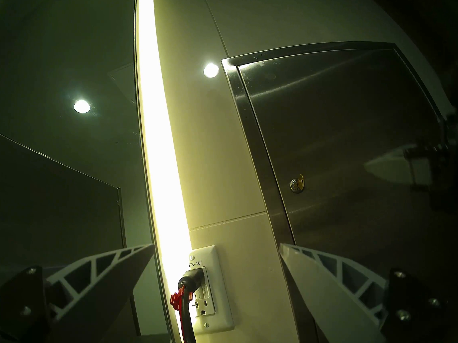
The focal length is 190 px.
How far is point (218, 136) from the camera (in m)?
0.319
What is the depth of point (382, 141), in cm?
28.6
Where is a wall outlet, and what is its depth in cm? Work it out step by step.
Location: (210, 288)
Endpoints: (196, 249), (215, 330)
Size in the image = √((215 - 196)² + (330 - 249)²) = 83 px
True size ≈ 11.6 cm
Depth = focal length · true size / size in the image = 190 · 11.6 / 83 = 26.6 cm
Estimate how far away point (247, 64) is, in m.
0.344
